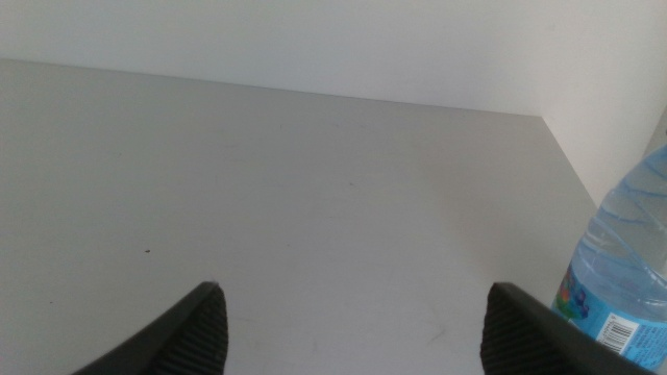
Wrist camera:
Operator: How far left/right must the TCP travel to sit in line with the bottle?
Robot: right 5.4 in
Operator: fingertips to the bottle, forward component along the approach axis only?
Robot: 4.4 in
